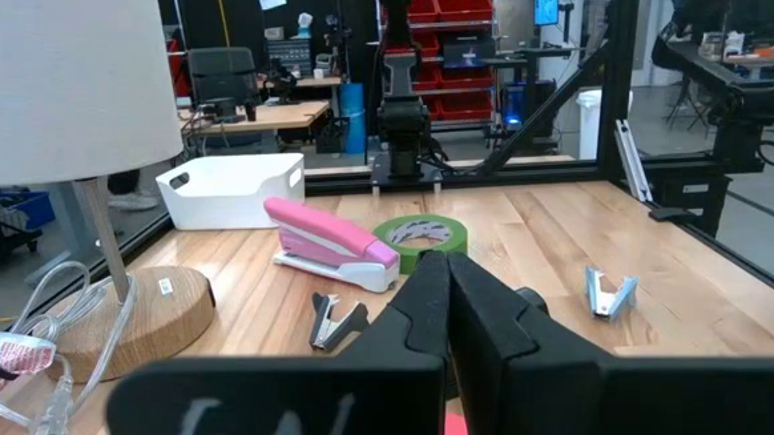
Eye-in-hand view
> what's the side-to-side gap from the fingers to the pink stapler
In cm, please.
Left by 9.5 centimetres
> how far ahead along the gripper direction is the pink stapler
In cm, please.
32.9 centimetres
